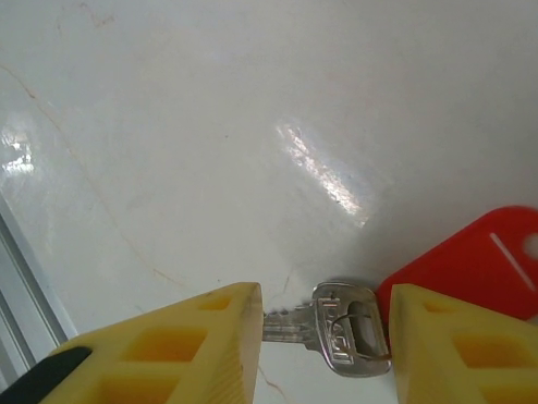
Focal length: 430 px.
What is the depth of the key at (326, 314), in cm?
10.4
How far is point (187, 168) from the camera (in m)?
0.14
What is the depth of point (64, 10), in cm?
17.0
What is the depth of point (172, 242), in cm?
14.3
